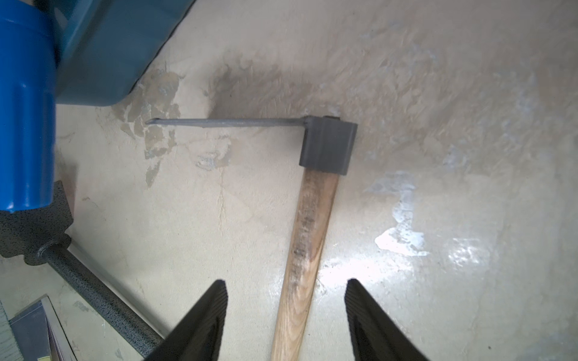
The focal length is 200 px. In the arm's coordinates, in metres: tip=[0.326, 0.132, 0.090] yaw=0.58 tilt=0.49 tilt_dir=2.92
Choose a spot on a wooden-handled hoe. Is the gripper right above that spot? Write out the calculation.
Wooden-handled hoe: pixel (308, 238)
Where the gripper would land: (312, 246)
Error right in the picture ≈ -0.003 m
Error up in the picture ≈ 0.004 m
Picture right, in the arm's axes = (cos(yaw), sin(yaw)) = (cos(0.58), sin(0.58)) = (0.836, 0.548)
Picture up, in the arm's axes = (-sin(yaw), cos(yaw)) = (-0.548, 0.836)
Move = error right · picture right + error up · picture up = -0.003 · (0.836, 0.548) + 0.004 · (-0.548, 0.836) = (-0.005, 0.002) m
New position = tip + move = (0.326, 0.132) + (-0.005, 0.002) = (0.321, 0.134) m
Distance to move = √((-0.005)² + 0.002²) = 0.005 m
Lined up (within 0.02 m)? 0.005 < 0.02, so yes
